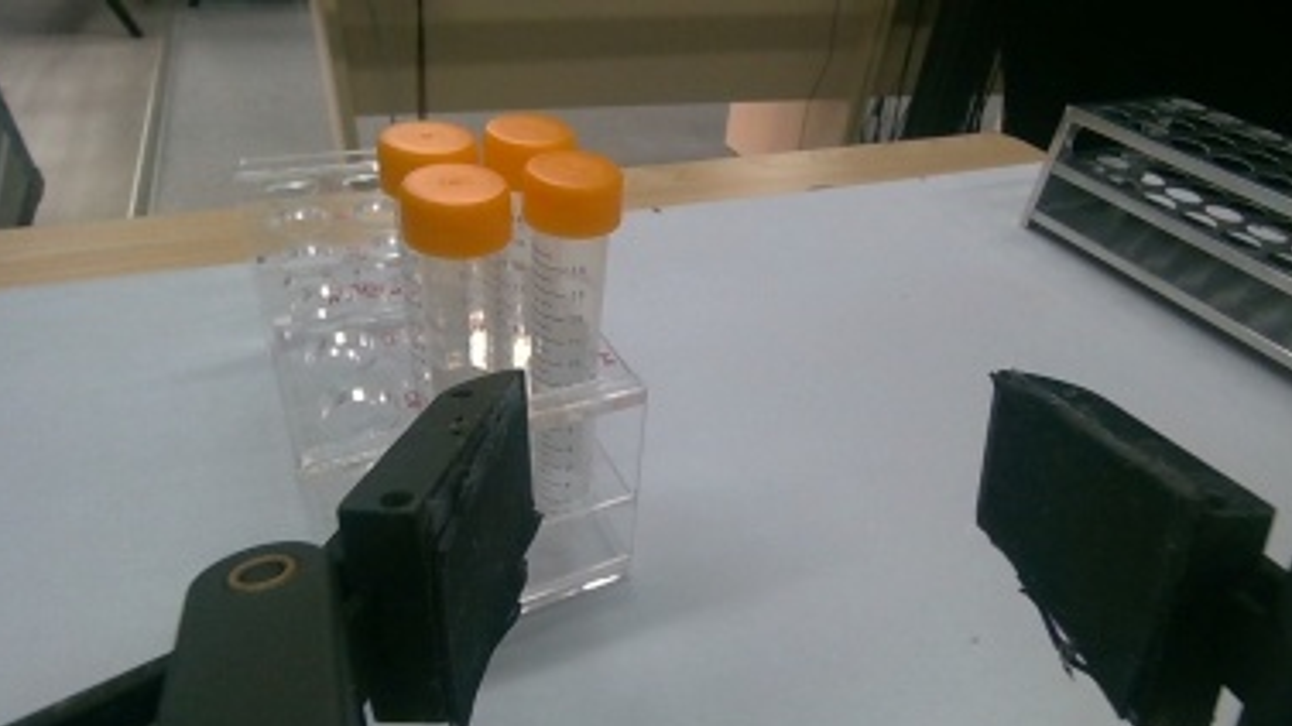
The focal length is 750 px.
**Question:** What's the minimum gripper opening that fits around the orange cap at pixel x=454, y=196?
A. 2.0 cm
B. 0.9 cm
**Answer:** A

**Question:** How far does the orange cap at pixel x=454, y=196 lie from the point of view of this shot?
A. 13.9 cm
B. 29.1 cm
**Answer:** A

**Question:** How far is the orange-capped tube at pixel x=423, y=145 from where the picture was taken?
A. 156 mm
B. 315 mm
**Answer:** A

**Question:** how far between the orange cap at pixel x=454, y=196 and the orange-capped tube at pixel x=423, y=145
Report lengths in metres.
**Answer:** 0.026 m

